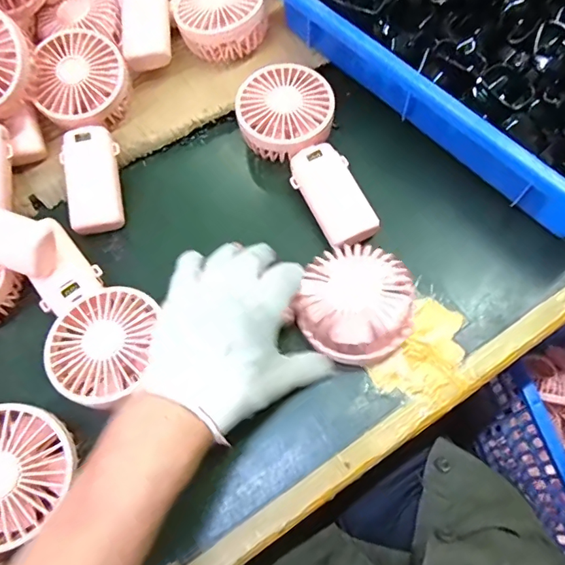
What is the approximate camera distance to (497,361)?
35.4cm

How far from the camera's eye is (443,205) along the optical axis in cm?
41.3

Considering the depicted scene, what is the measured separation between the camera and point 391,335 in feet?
1.076

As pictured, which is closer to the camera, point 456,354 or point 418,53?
point 456,354

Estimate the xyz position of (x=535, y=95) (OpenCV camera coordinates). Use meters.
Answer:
(0.205, -0.152, 0.380)

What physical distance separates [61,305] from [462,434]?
0.804 metres

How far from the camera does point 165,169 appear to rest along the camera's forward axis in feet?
1.495

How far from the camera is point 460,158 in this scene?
1.361 feet

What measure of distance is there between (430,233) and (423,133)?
0.330 ft

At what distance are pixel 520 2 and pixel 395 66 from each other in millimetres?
112

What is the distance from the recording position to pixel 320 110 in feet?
1.363

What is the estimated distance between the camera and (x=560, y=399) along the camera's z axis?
831 mm

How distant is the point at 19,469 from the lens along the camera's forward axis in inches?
11.81

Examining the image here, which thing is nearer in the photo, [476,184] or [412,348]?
[412,348]

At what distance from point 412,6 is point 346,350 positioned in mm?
298

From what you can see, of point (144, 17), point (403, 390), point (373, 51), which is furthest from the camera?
point (144, 17)

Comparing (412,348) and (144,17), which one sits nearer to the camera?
(412,348)

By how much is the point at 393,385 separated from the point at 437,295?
0.085 meters

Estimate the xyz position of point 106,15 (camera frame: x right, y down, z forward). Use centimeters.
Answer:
(-17.2, -26.1, 45.7)

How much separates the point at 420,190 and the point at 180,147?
0.233 metres

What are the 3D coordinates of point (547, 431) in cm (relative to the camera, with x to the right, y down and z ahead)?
(36.5, 20.6, 64.4)

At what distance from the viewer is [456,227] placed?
0.403 m

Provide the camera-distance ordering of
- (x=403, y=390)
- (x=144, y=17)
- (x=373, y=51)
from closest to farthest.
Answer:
(x=403, y=390), (x=373, y=51), (x=144, y=17)
